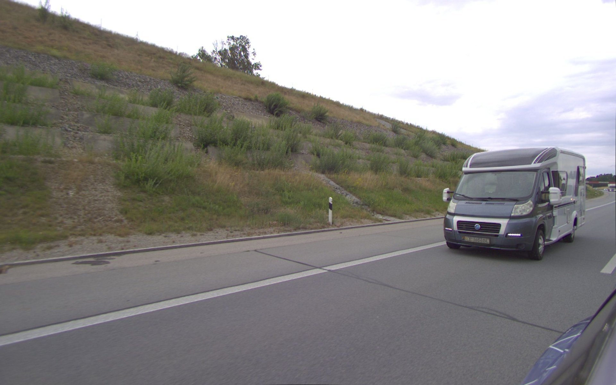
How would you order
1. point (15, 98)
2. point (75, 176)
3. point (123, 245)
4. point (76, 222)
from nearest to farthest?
point (123, 245) → point (76, 222) → point (75, 176) → point (15, 98)

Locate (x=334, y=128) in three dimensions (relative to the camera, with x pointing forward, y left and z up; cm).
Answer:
(3430, -329, 622)

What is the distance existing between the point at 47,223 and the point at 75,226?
0.60 m

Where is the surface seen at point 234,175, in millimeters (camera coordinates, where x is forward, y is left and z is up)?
(14994, 3283, 599)

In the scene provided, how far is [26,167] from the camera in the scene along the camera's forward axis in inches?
392

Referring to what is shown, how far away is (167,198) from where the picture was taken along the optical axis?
11382 millimetres

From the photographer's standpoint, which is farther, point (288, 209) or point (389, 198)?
point (389, 198)

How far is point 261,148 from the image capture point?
18350 mm

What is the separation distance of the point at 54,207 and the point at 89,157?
5554 mm

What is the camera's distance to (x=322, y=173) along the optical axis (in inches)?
791

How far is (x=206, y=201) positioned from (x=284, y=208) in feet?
9.85

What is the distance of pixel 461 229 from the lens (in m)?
7.74

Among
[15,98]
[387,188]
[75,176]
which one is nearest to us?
[75,176]

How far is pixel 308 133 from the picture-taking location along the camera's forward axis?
92.3ft

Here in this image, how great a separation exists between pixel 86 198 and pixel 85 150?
565 cm

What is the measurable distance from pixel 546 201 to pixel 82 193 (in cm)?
1270

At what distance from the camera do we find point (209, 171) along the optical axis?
14443mm

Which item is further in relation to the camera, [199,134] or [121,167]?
[199,134]

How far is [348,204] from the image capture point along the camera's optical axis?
16.0 meters

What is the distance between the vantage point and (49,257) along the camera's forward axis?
6.71 metres

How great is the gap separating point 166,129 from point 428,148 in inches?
1486

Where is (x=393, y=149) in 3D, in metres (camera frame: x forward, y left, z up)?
(39.00, -11.01, 4.63)

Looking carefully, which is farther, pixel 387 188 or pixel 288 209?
pixel 387 188
